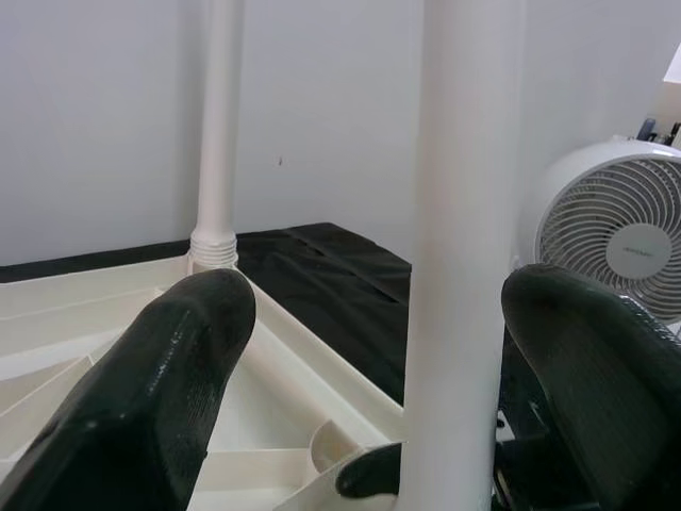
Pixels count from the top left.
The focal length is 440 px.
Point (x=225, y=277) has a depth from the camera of 9.2 cm.
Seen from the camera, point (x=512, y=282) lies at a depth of 9.7 cm.
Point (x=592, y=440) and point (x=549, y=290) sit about 2.7 cm from each other.
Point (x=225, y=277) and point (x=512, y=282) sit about 6.3 cm from each other.
